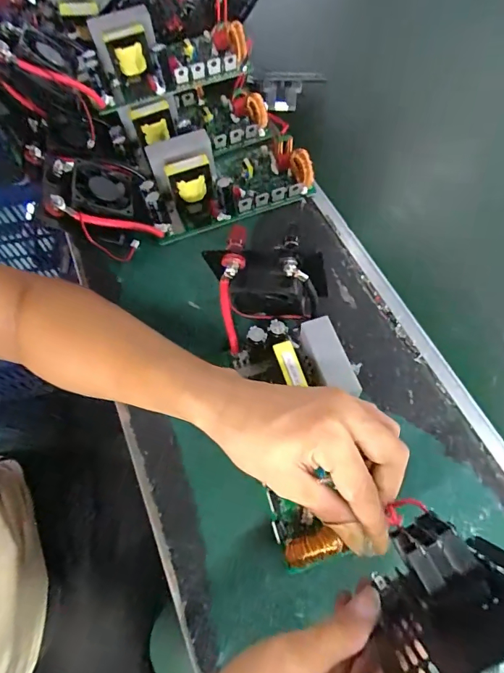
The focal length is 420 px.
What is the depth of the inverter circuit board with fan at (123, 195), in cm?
47.0
